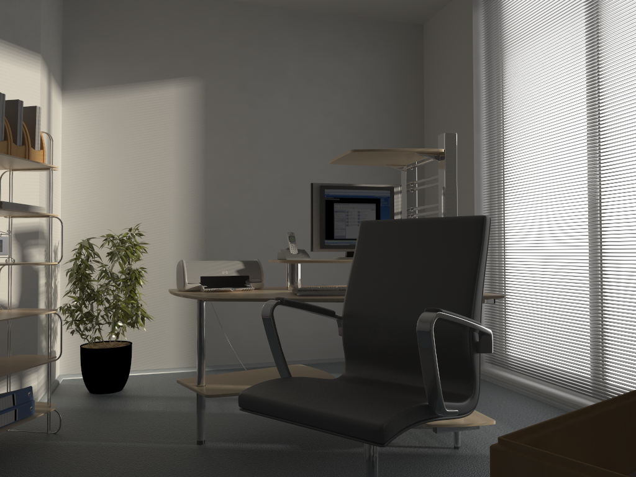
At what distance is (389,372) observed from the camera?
183 centimetres

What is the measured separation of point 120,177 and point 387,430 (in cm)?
352

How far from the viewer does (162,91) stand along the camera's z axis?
433 cm

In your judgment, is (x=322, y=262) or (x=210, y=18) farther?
(x=210, y=18)

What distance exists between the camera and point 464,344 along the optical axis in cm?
165

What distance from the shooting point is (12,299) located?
3106 mm

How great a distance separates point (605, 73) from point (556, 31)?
0.52m

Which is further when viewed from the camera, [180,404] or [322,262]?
[180,404]

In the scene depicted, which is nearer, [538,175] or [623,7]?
[623,7]

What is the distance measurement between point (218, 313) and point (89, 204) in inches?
50.6

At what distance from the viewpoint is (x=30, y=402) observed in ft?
8.79

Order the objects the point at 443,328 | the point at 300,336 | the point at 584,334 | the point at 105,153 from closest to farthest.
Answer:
1. the point at 443,328
2. the point at 584,334
3. the point at 105,153
4. the point at 300,336

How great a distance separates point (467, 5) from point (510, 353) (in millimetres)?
2662

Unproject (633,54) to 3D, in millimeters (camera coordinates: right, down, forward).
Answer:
(1659, -969, 2898)

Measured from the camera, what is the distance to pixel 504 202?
12.9 feet

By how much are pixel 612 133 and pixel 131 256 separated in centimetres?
311

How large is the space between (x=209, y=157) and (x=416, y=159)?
6.30 feet

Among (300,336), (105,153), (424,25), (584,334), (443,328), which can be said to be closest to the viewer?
(443,328)

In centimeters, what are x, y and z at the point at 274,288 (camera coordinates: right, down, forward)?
(-24, 27, 302)

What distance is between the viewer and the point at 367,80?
4825 mm

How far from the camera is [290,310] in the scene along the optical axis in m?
4.58

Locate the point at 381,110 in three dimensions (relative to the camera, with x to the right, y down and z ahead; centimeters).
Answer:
(56, -113, 486)

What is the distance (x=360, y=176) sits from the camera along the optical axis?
478cm
